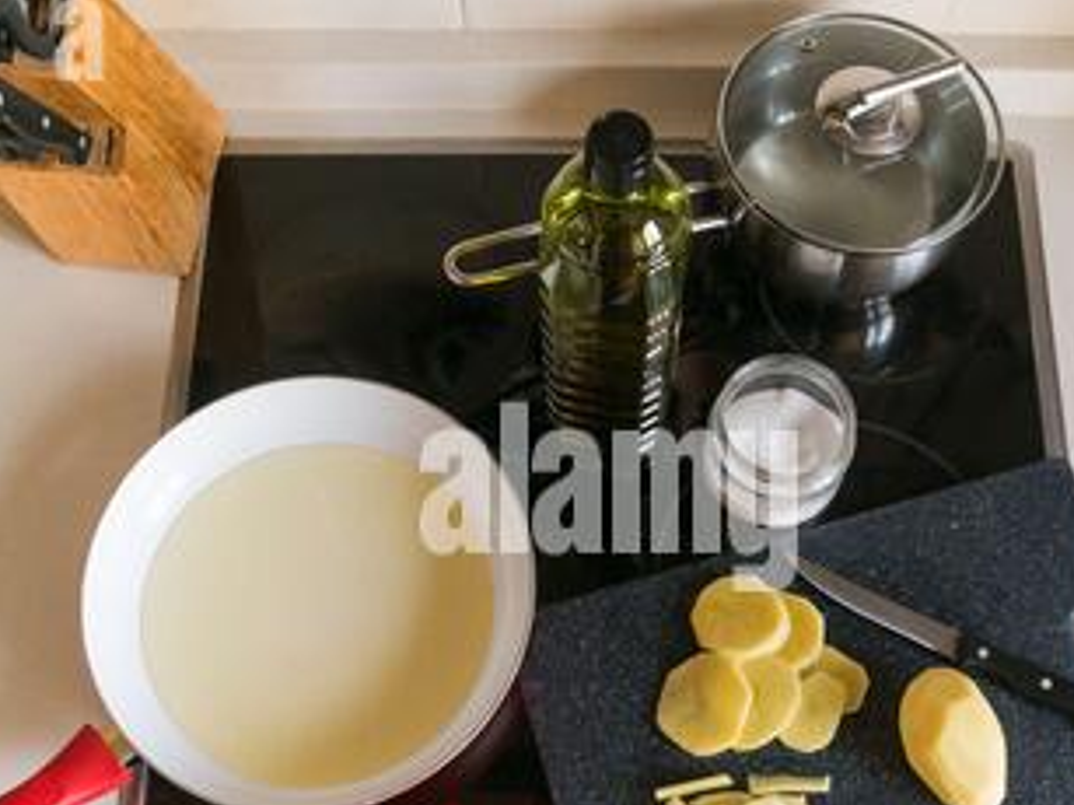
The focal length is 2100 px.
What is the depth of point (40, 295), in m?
1.260
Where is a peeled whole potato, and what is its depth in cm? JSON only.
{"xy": [956, 743], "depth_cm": 111.6}
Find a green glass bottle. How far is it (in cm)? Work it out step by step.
Pixel: (613, 281)
Edges: (603, 435), (620, 110)
Apparent size = √((620 − 603)² + (435 − 110)²) = 325 px
True size ≈ 17.6 cm
Distance from the camera = focal length × true size ÷ apparent size = 2100 × 17.6 ÷ 325 = 113.7 cm
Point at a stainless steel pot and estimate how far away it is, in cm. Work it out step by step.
Pixel: (837, 162)
Edges: (453, 281), (998, 113)
Apparent size = √((998 − 453)² + (281 − 113)²) = 570 px
True size ≈ 32.5 cm
Distance from the camera = focal length × true size ÷ apparent size = 2100 × 32.5 ÷ 570 = 119.7 cm
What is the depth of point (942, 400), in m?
1.244
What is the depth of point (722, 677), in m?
1.134
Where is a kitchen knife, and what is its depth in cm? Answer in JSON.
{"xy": [981, 656], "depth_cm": 115.2}
